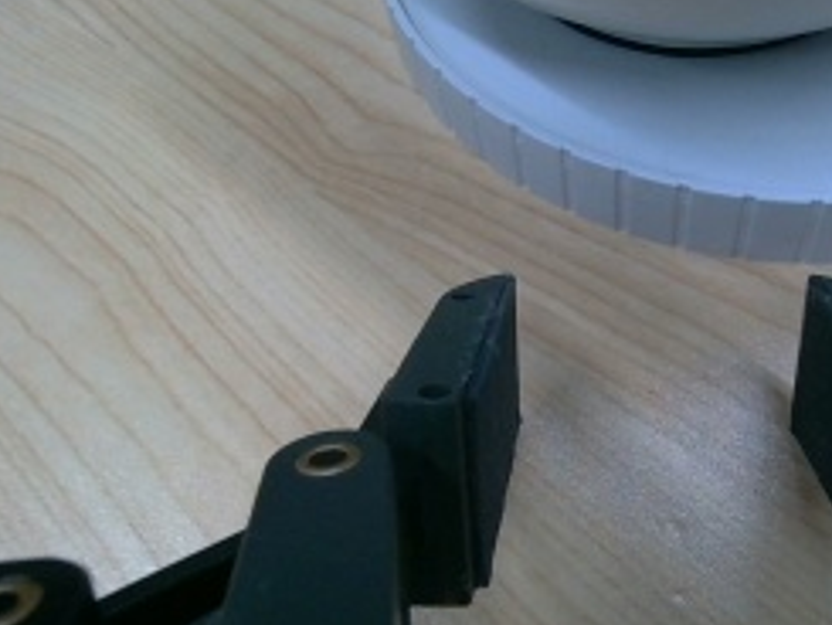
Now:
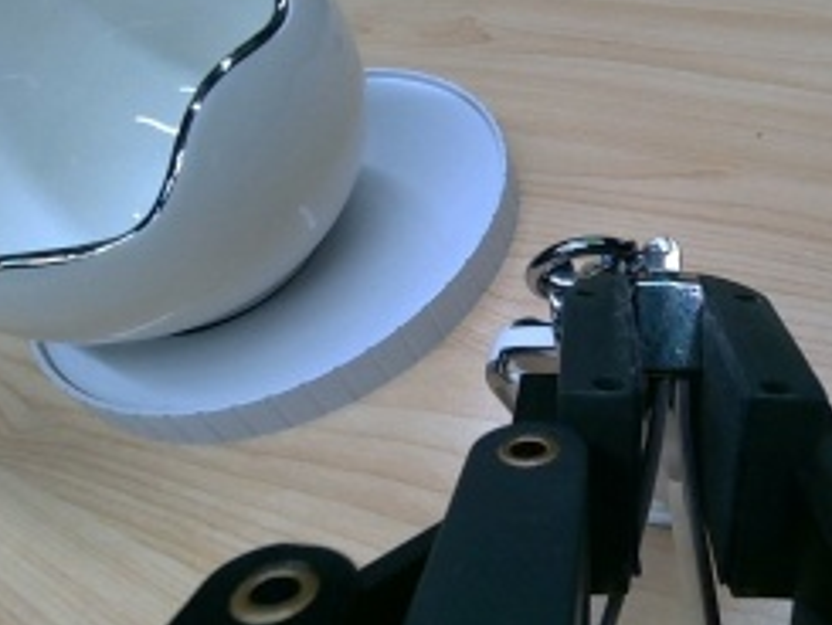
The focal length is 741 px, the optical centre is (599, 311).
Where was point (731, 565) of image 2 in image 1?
on the gripper
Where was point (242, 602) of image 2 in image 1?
on the gripper
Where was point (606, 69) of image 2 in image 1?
out of view
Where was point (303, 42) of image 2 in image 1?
out of view
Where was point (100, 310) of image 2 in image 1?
out of view
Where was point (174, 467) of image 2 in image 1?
[649, 280]
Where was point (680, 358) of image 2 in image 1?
moved
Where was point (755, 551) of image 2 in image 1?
on the gripper
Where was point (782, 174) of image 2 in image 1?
out of view
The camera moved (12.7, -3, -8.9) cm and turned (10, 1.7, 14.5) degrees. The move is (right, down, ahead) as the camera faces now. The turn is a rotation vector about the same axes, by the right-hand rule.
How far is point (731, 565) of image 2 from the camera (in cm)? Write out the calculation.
Same point in image 1: it moves with the camera, so can't triangulate
Depth by eye ≈ 8.1 cm
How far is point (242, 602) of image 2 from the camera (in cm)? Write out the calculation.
Same point in image 1: it moves with the camera, so can't triangulate
Depth by eye ≈ 5.6 cm
